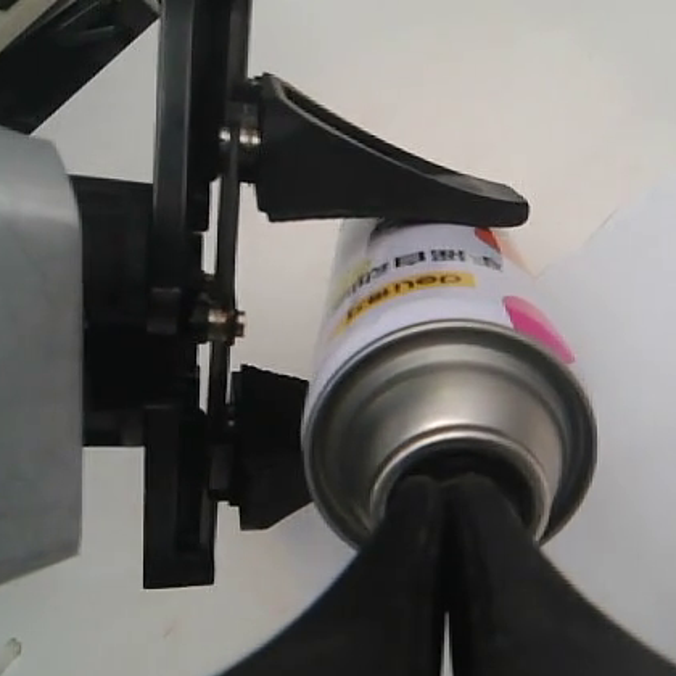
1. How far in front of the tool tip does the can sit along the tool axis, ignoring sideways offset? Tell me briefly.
About 2.9 centimeters.
